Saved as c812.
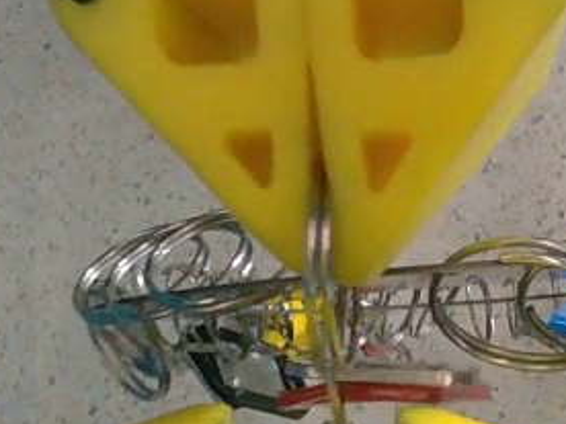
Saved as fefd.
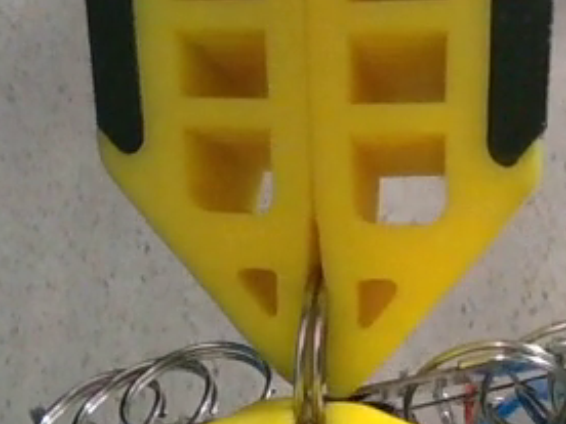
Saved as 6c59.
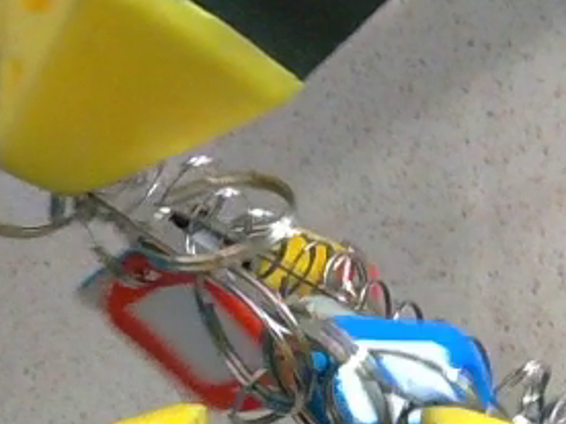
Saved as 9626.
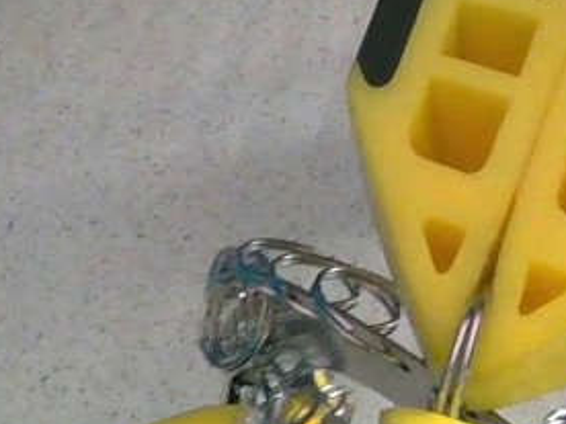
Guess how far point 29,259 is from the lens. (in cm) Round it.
50 cm
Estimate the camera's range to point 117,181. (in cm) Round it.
52 cm
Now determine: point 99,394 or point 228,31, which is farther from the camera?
point 228,31
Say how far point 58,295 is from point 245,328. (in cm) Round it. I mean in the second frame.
33 cm
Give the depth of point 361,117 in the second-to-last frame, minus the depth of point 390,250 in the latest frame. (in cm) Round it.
34 cm
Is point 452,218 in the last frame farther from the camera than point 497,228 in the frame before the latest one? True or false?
false
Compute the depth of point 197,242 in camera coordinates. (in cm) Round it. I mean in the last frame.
48 cm
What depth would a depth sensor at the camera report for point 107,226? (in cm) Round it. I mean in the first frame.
38 cm
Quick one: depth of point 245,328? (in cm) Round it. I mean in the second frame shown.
9 cm
